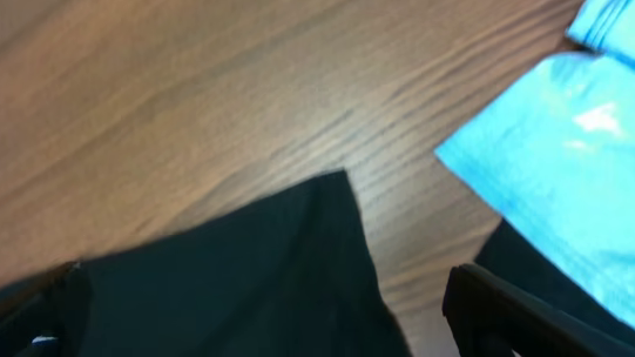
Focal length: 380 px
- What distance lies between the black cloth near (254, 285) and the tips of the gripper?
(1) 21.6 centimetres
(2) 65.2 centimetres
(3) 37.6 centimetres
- 1
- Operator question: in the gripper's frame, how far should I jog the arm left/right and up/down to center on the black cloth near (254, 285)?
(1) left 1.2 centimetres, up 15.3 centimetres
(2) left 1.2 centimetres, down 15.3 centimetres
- 2
